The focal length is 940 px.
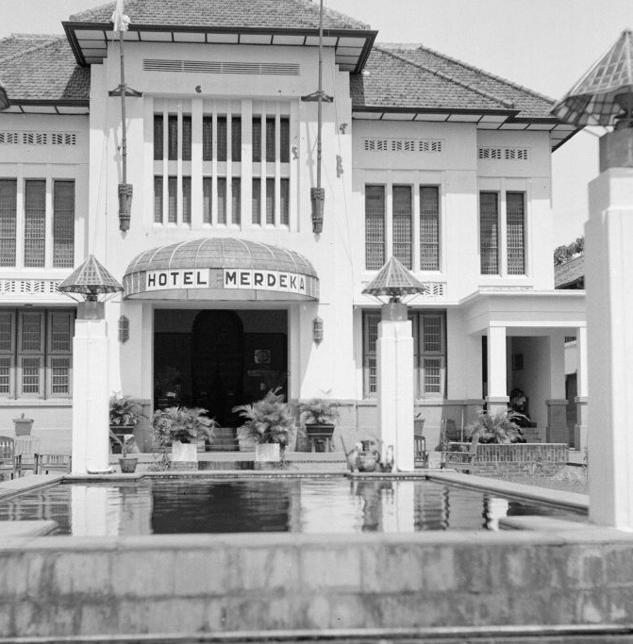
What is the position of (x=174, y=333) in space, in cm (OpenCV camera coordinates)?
(-438, 35, 2879)

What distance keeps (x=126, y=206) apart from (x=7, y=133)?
419 cm

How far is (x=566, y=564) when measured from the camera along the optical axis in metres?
7.22

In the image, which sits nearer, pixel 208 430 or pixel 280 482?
pixel 280 482

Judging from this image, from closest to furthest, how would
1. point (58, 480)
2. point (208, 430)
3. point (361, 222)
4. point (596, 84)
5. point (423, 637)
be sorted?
point (423, 637)
point (596, 84)
point (58, 480)
point (208, 430)
point (361, 222)

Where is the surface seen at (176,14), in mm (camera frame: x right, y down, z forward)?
(-3873, -8522, 26148)

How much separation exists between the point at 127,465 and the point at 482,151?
15641mm

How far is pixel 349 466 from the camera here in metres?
16.7

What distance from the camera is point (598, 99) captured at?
335 inches

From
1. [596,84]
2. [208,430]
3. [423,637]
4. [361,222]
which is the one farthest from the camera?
[361,222]

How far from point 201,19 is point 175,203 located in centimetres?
505

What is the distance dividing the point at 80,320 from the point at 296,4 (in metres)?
15.1

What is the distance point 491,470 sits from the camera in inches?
848

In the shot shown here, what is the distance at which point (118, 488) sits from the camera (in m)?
14.9

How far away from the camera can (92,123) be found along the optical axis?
83.1 ft

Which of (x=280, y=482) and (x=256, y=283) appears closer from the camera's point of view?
(x=280, y=482)

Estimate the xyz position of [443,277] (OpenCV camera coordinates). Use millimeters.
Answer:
(3619, -1258, 26788)

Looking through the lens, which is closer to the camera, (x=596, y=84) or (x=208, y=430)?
(x=596, y=84)

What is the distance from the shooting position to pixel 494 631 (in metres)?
6.98

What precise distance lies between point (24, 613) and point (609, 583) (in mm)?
4433

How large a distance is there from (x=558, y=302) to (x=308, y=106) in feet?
28.4

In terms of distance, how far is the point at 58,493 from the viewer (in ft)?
45.0

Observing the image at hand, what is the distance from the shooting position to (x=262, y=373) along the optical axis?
28.5 metres
